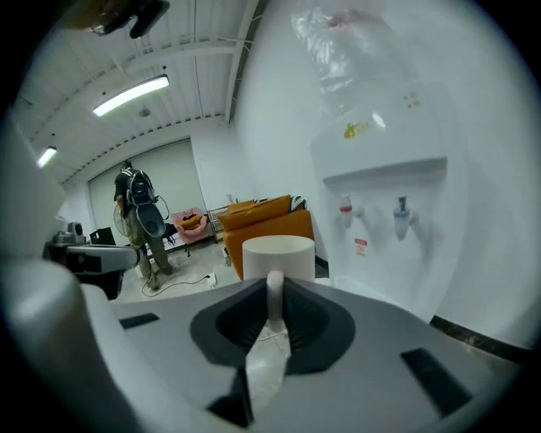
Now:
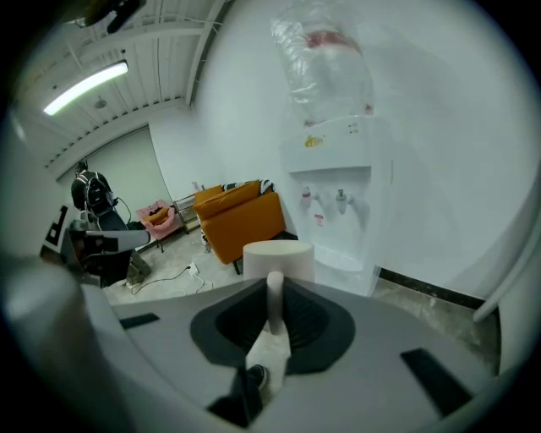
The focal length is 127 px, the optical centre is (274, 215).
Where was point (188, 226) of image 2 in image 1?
[218, 236]
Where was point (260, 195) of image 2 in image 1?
[290, 212]
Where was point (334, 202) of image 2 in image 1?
[388, 220]
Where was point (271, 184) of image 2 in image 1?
[303, 201]
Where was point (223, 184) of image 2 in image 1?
[256, 199]
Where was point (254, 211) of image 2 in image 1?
[282, 228]
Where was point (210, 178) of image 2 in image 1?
[244, 192]
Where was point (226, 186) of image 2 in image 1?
[258, 201]
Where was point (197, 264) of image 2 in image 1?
[217, 274]
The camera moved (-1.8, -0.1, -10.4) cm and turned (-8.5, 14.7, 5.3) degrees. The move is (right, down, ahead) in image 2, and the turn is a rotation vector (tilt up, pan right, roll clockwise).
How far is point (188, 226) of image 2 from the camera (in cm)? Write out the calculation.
Same point in image 1: (218, 236)
Lens distortion: too large to triangulate
Depth by eye ≈ 228.9 cm
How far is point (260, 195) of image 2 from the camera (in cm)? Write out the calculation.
Same point in image 1: (290, 212)
Lens distortion: small
Without the rotation = (290, 212) rotated by (8.5, -14.7, -5.3) degrees = (256, 193)
Shift in x = 256 - 260 = -4 px, too small to triangulate
Depth by eye ≈ 112.6 cm
